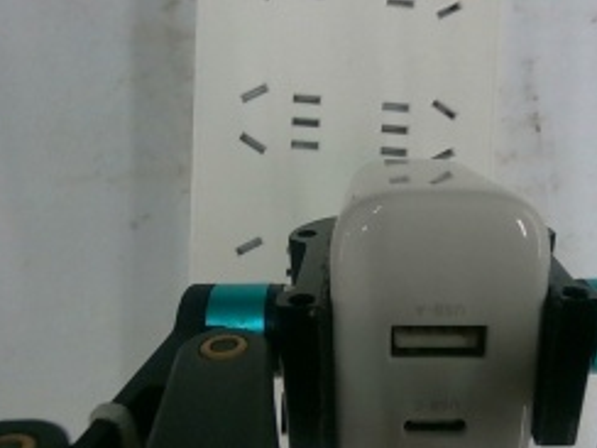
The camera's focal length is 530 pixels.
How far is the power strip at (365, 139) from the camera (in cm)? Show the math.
Actual size ≈ 8.4 cm
Endpoints: (194, 139), (493, 139)
Size in pixels = 493 - 194 = 299 px
Depth = focal length · actual size / size in pixels = 530 · 8.4 / 299 = 14.9 cm
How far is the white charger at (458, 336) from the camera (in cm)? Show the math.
Actual size ≈ 3.2 cm
Endpoints: (336, 336), (537, 336)
Size in pixels = 537 - 336 = 201 px
Depth = focal length · actual size / size in pixels = 530 · 3.2 / 201 = 8.4 cm
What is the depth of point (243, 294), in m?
0.087
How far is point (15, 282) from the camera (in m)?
0.166
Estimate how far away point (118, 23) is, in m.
0.166
